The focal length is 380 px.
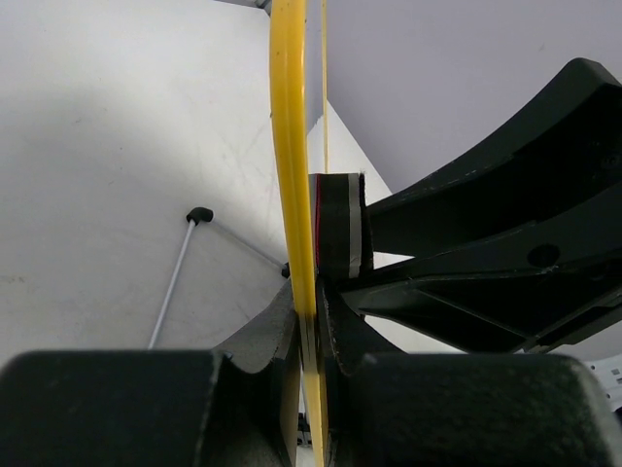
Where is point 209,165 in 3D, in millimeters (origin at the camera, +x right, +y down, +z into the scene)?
(-100, -71, 367)

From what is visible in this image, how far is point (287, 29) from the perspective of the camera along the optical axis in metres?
0.066

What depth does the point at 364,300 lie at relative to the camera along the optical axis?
0.507 ft

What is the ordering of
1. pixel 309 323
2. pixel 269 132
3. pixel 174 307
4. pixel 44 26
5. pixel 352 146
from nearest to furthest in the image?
pixel 309 323, pixel 174 307, pixel 44 26, pixel 269 132, pixel 352 146

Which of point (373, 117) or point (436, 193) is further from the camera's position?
point (373, 117)

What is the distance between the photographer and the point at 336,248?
0.135 metres

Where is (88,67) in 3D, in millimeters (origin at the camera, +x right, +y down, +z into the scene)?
(-182, -139, 306)

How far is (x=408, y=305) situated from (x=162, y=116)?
0.296m

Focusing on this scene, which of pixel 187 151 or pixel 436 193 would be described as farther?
pixel 187 151

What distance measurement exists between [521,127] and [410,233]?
0.062 metres

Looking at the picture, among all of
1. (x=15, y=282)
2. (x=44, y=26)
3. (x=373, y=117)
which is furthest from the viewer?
(x=373, y=117)

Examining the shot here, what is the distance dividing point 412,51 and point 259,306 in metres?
0.577

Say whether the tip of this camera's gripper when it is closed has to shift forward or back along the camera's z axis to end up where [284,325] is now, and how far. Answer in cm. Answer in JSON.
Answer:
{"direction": "back", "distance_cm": 5.5}

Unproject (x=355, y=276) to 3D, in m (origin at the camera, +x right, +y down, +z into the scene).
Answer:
(0.016, 0.014, 0.146)

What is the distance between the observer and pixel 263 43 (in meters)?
0.615

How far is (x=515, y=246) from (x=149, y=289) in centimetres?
22.3

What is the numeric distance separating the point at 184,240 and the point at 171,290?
0.046 m

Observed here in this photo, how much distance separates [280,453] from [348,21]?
30.14 inches

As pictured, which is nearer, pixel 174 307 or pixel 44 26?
pixel 174 307

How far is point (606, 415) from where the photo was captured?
0.100 ft

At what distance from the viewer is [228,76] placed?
475 mm

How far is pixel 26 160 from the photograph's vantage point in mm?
233

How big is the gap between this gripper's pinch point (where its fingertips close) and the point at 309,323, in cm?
4.2

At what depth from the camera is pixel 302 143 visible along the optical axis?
7.2 centimetres

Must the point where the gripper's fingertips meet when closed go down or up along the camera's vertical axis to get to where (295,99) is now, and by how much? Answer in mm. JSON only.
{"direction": "up", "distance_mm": 42}

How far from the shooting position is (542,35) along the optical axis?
24.15 inches

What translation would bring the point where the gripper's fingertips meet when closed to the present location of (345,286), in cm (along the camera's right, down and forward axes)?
(1.5, 0.1, 0.2)
